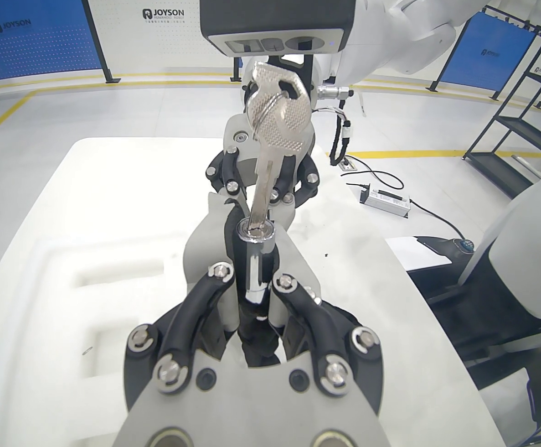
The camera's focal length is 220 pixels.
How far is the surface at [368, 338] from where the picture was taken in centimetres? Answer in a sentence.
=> I'd estimate 7.3cm.
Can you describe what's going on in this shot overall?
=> A robot gripper is at work over a white table, with a silver key upright near its jaws and a shiny metal cylinder at the key's lower end. Another gripper or arm faces it from the far side. Behind the table are a pale floor with yellow lines, blue panels and a dark shelf rack.
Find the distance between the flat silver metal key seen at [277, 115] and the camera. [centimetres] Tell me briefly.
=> Looks like 8.3cm.
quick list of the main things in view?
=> Key, metal cylinder, robot grippers, white table, power strip, cables, blue panels, shelf rack
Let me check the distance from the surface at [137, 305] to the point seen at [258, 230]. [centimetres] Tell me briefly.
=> Looks like 20.4cm.
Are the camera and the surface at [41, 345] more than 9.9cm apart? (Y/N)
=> Y.
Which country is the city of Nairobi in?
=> Kenya
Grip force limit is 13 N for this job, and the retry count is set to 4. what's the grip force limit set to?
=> 13 N
